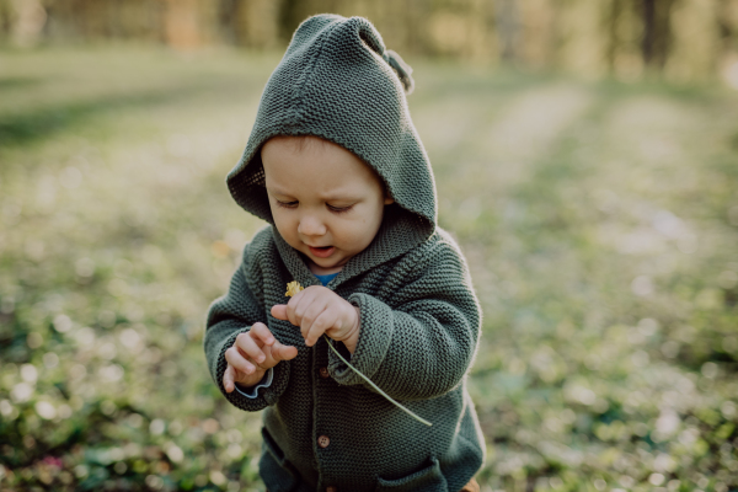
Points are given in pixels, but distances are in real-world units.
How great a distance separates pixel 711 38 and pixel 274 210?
30.3 m

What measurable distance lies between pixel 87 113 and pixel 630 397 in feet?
31.0

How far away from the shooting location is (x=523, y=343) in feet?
12.7

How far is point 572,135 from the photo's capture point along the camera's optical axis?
9781 millimetres

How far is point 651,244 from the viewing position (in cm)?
544

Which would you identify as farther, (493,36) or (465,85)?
(493,36)

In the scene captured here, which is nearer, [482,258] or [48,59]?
[482,258]

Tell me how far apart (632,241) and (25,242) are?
6.18 meters

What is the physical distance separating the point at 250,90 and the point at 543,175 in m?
7.43

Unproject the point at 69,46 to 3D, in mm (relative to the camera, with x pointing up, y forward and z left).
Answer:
(6226, 15852, 9330)

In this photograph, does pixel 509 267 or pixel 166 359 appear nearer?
pixel 166 359

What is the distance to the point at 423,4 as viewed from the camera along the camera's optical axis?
30.3 m

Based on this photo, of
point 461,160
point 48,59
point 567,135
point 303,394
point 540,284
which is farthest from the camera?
point 48,59

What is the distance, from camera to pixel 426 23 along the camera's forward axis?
30.7 m

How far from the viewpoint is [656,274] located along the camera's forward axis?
15.8 ft

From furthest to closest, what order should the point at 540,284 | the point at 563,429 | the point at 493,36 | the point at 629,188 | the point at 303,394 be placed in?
the point at 493,36
the point at 629,188
the point at 540,284
the point at 563,429
the point at 303,394

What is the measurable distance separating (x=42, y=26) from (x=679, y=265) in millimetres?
27777

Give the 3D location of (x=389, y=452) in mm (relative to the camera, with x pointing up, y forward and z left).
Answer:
(-697, 1723, -69)

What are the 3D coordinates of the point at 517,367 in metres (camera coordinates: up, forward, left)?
(-0.86, 3.63, -1.06)

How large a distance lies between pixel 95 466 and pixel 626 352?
11.5ft

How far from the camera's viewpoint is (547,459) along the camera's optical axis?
2830 mm

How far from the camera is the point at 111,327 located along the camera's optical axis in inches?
150

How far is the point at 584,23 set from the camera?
27.7 m
